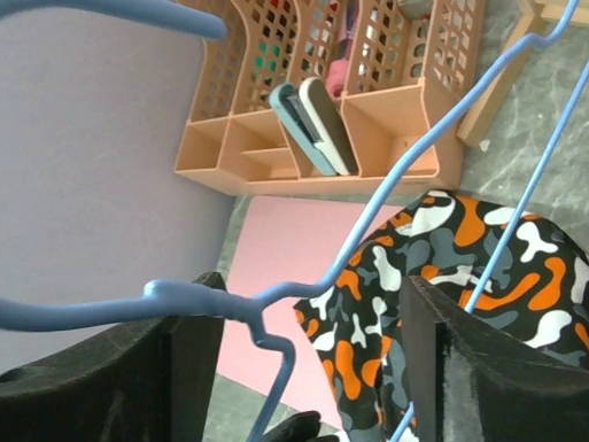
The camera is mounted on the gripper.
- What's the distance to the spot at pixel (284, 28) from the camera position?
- 62.8 cm
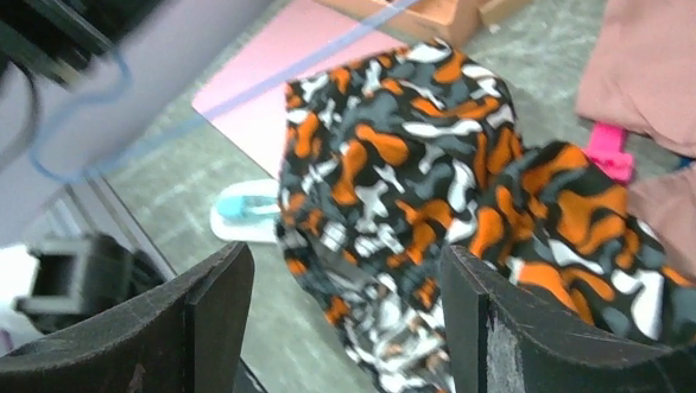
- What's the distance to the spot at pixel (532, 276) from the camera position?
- 33.1 cm
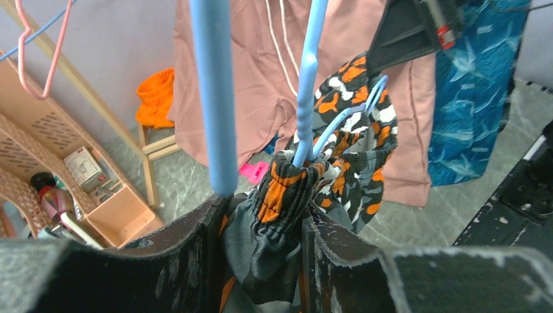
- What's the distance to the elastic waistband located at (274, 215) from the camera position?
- 10.3 cm
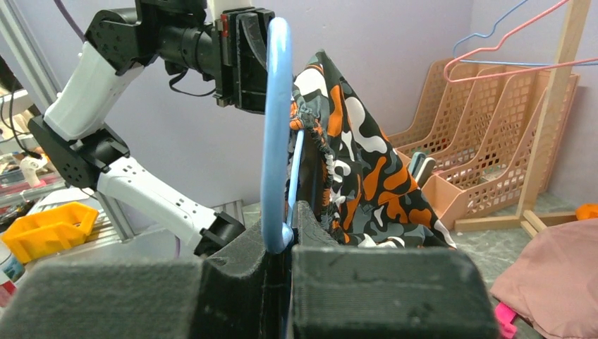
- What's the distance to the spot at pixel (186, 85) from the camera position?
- 69.7 cm
